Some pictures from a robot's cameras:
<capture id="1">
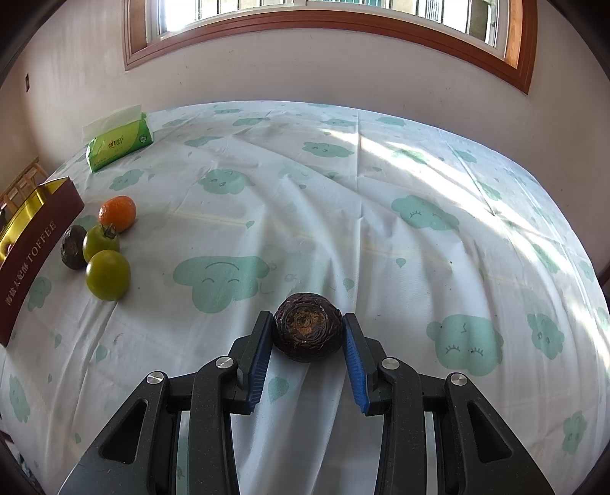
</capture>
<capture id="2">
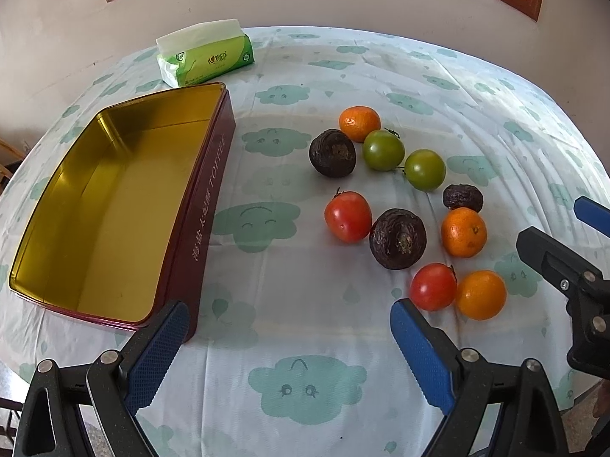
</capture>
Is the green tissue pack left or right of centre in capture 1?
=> left
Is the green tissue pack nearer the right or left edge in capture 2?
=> left
